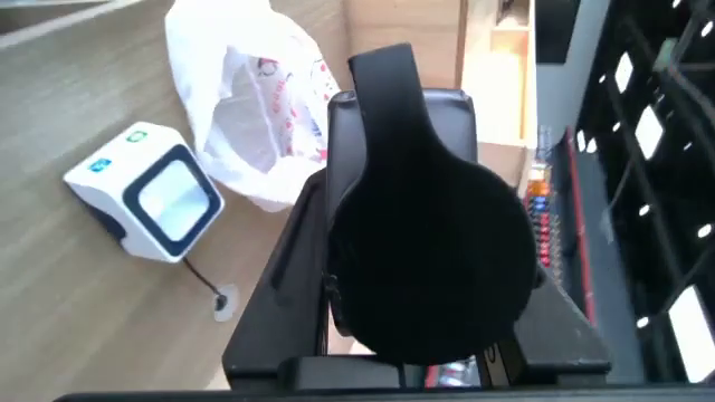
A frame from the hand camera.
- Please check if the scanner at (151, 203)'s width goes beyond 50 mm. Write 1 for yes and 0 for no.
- 1
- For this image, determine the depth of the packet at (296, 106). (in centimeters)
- 53.3 cm
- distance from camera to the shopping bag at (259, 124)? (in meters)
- 0.582 m
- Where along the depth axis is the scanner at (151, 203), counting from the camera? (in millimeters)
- 344 mm
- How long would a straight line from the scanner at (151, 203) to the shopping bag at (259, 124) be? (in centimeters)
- 27.1 cm
